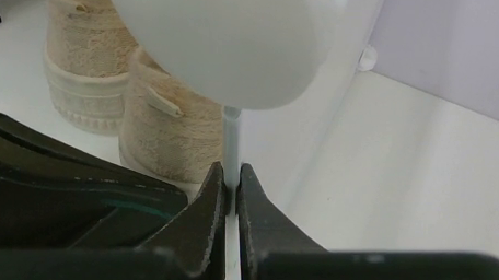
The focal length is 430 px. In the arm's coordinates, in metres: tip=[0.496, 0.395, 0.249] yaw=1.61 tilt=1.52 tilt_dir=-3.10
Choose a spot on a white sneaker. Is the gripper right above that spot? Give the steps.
White sneaker: pixel (90, 46)
Spot straight below the gripper: (232, 175)
Offset right in the image ≈ -0.069 m
Offset up in the image ≈ 0.079 m
Image right, in the arm's axes = (cos(yaw), sin(yaw)) = (cos(1.61), sin(1.61)) = (-0.039, 0.999)
Image up, in the arm's axes = (-sin(yaw), cos(yaw)) = (-0.999, -0.039)
Move = offset right × image right + offset up × image up = -0.069 × (-0.039, 0.999) + 0.079 × (-0.999, -0.039) = (-0.076, -0.072) m
Goal = tip + move = (0.496, 0.395) + (-0.076, -0.072) = (0.420, 0.323) m
Length of the move = √((-0.076)² + (-0.072)²) = 0.105 m
Lined up (within 0.02 m)? 0.105 ≥ 0.02, so no
